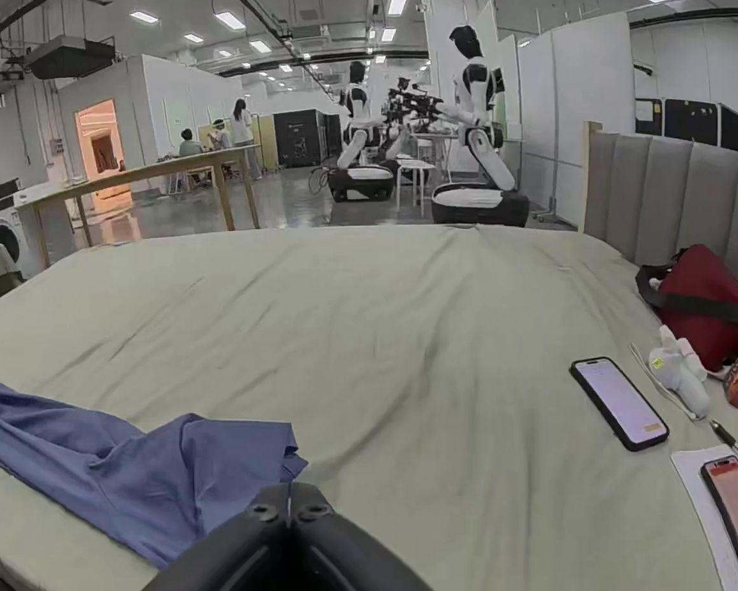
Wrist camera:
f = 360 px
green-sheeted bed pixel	(x=372, y=348)
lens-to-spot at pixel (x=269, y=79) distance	7303 millimeters
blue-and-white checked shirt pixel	not in this picture
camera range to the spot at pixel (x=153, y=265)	925 millimeters
